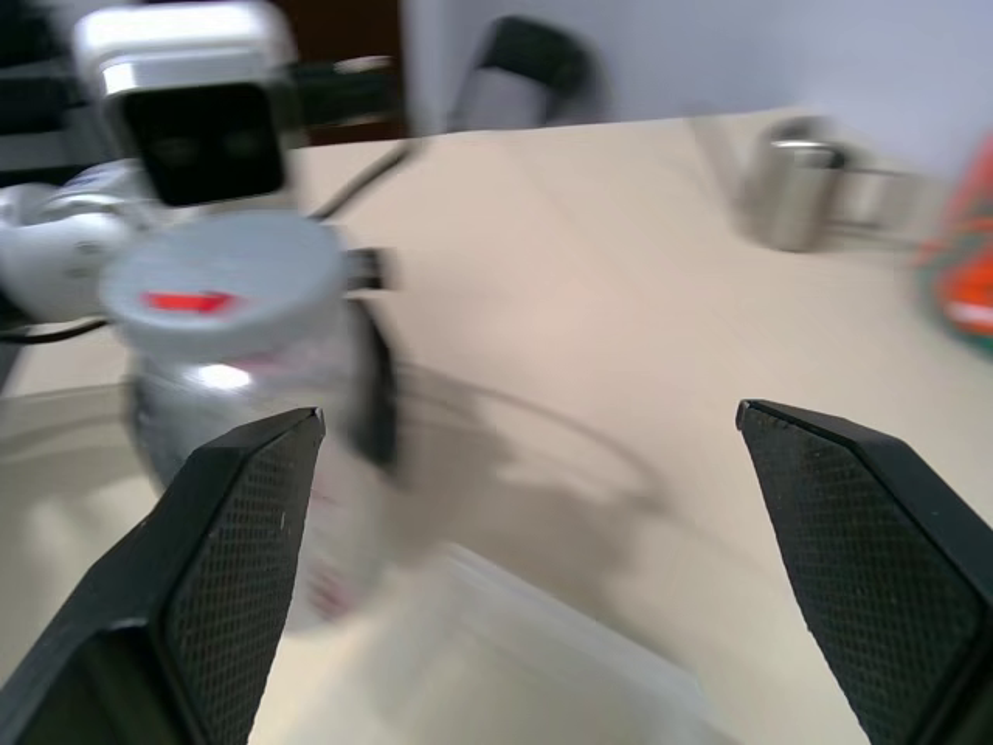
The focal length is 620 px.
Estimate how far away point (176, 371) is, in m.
0.144
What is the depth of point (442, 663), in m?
0.248
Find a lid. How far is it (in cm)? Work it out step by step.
Pixel: (228, 286)
Endpoints: (107, 313), (344, 260)
Apparent size = √((344 - 107)² + (313 - 260)²) = 243 px
Physical size ≈ 5.6 cm
Depth = focal length · physical size / apparent size = 620 · 5.6 / 243 = 14.3 cm
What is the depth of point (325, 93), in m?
0.188
